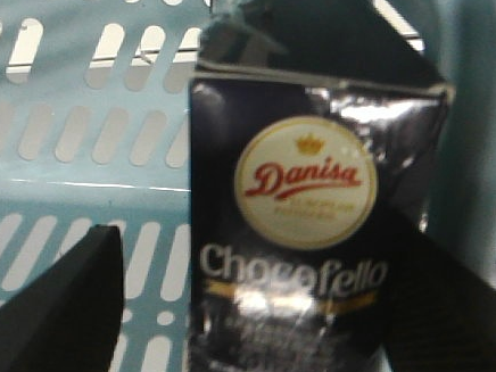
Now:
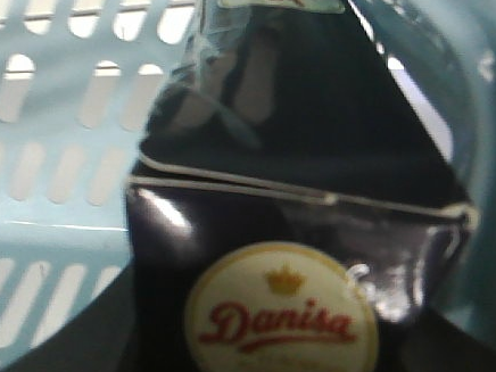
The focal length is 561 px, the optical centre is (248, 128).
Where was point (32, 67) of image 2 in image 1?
[41, 31]
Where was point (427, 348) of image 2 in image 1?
on the gripper
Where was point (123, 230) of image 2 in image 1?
[129, 187]
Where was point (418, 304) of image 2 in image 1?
moved
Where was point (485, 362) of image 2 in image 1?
on the gripper
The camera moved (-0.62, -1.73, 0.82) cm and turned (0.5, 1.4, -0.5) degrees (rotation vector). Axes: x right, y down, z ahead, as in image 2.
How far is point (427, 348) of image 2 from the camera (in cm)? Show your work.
In image 1: it moves with the camera, so can't triangulate
Depth ≈ 7.3 cm
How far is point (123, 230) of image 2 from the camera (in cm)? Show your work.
In image 1: (129, 187)
Lens distortion: small
Corrected for the turn = (129, 187) rotated by (-0.5, -1.4, 0.5) degrees = (114, 191)
Disparity in y = 191 - 230 = -39 px
Pixels from centre = 191 - 128 = 63 px
Depth = (focal length · move down - pixels from centre · move ahead) / disparity = (561 · (-1.73) - 63 · 0.82) / (-39) = (-970.53 - 51.66) / (-39) = -1022.19 / (-39) = 26.2 cm
